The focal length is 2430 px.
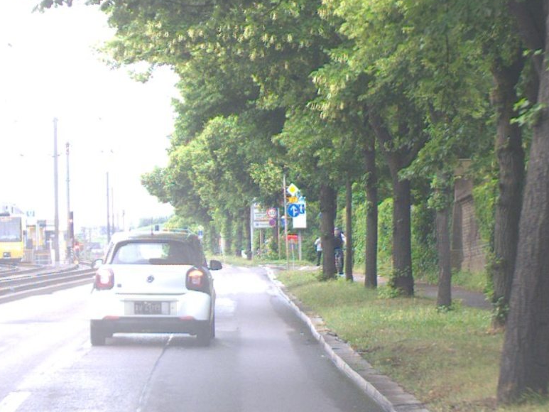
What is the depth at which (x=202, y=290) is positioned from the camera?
31.7 meters

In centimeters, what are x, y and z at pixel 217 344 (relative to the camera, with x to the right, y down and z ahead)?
(-75, 181, 3194)

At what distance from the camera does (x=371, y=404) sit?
2110cm

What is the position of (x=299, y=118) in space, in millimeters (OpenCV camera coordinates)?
(688, -2364, 66839)

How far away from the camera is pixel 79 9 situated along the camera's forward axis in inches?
1021

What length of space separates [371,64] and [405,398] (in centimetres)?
2074

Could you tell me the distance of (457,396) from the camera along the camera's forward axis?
2052 cm

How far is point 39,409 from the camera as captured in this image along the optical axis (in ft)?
67.1

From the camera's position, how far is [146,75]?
52349 millimetres

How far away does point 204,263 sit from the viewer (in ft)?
104

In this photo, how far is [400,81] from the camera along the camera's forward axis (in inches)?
1609

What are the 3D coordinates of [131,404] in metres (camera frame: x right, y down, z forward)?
(-1.24, 1.70, 20.91)

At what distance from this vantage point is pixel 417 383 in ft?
75.3
